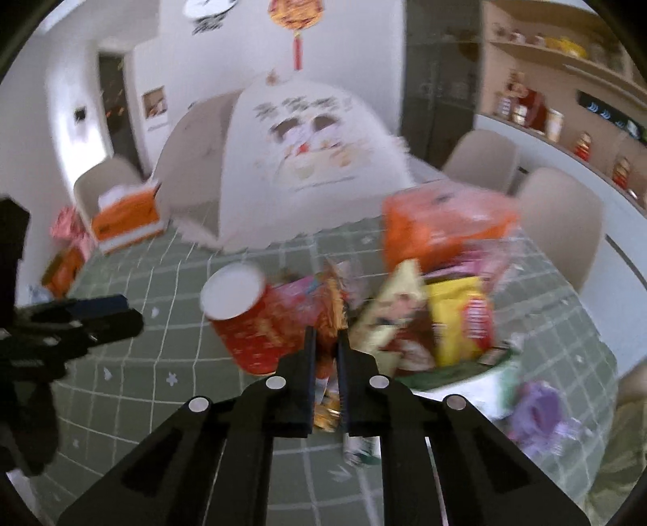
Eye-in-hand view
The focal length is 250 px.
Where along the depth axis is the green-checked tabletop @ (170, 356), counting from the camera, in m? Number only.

0.222

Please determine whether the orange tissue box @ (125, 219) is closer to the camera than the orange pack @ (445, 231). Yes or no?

No

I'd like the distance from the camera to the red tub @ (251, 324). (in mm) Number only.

156

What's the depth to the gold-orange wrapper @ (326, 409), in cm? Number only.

16.6

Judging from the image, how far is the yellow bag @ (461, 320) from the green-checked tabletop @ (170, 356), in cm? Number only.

29.1

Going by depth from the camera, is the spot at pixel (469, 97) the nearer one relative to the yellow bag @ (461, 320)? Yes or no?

No

